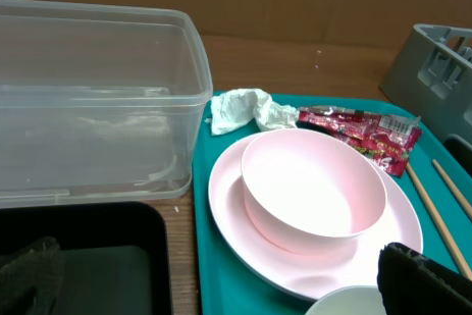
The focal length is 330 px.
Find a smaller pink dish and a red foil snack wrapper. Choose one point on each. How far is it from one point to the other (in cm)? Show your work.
Smaller pink dish: pixel (315, 192), depth ≈ 31.6 cm
Red foil snack wrapper: pixel (382, 136), depth ≈ 36.2 cm
Gap in the image plane ≈ 10.3 cm
Depth gap = 36.2 - 31.6 = 4.6 cm
Distance = √(gap in the image plane² + depth gap²) = √(10.3² + 4.6²) = 11.3 cm
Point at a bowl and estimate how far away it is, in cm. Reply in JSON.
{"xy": [351, 304], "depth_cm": 20.2}
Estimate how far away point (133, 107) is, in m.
0.23
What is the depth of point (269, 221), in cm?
24.5
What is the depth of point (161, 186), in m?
0.30
